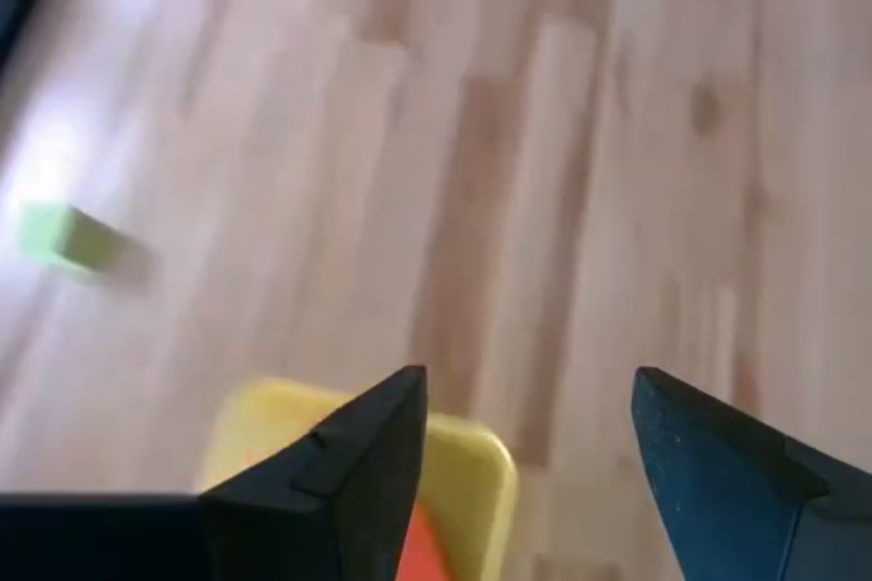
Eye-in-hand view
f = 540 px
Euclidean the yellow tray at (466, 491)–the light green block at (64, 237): 10.7 inches
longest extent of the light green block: 2.3 inches
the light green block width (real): 1.5 inches
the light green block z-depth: 12.1 inches
